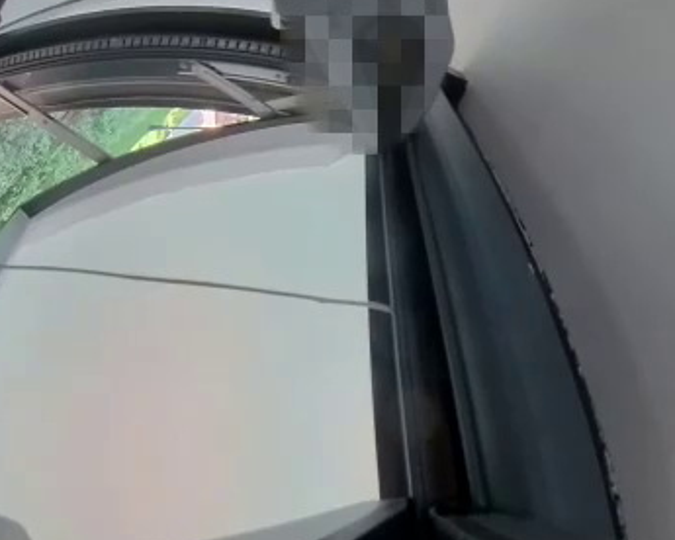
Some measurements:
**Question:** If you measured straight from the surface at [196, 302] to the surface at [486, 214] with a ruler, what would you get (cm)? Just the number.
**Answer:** 28.3

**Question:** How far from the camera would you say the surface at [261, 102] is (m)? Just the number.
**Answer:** 0.453

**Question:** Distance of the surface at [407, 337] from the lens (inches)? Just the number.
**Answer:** 5.2

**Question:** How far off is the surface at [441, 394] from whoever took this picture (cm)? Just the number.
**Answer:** 11.3

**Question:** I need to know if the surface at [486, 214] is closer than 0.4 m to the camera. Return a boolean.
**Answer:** true

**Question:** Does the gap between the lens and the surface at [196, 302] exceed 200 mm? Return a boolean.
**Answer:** true

